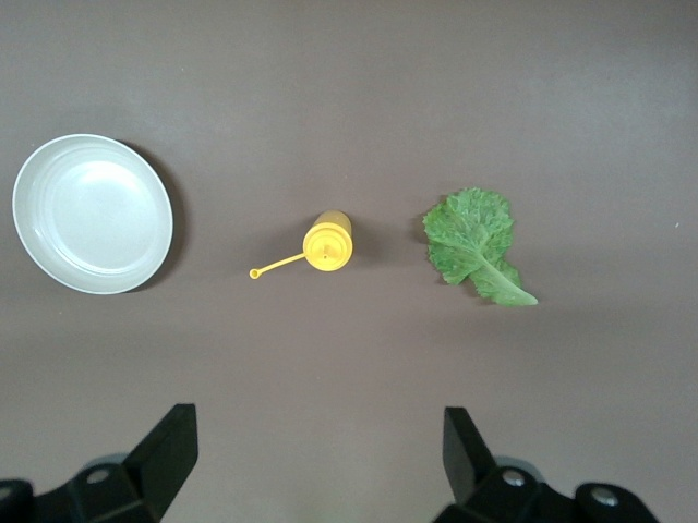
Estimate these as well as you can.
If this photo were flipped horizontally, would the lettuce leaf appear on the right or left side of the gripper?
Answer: left
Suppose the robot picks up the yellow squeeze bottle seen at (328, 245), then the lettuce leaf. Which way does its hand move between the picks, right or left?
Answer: right
